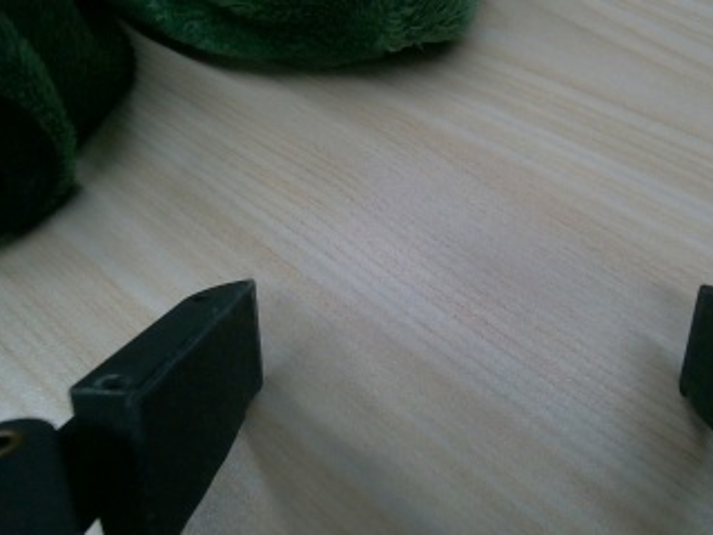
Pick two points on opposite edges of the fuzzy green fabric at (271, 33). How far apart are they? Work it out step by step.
Physical size ≈ 9.0 cm
Opposite edges: (157, 33), (462, 33)
Size in pixels = 462 − 157 = 305 px
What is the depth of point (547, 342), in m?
0.105
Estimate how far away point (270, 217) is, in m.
0.120
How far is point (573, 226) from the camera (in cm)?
11.9
